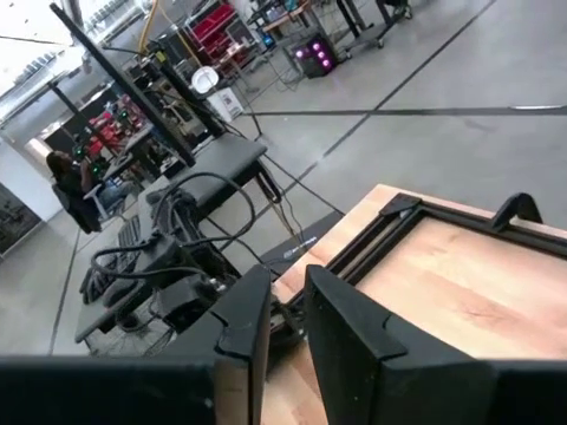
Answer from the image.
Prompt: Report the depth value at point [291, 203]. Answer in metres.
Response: 2.93 meters

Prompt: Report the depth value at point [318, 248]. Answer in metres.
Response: 0.82 meters

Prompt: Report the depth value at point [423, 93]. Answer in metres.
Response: 3.01 meters

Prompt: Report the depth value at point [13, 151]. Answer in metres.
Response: 4.62 meters

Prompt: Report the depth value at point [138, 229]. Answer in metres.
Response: 1.32 meters

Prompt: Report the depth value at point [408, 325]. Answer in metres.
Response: 0.07 meters

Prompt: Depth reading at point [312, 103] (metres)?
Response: 4.33 meters

